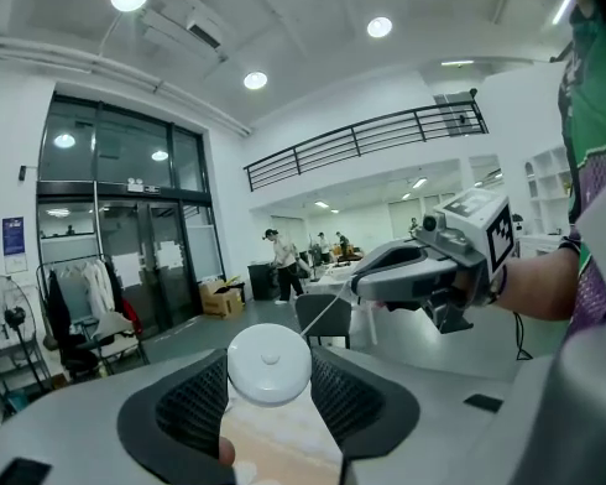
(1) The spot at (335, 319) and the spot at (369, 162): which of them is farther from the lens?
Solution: Looks like the spot at (369, 162).
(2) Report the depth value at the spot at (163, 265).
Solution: Depth: 296 cm.
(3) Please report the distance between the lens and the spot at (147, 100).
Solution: It's about 256 cm away.
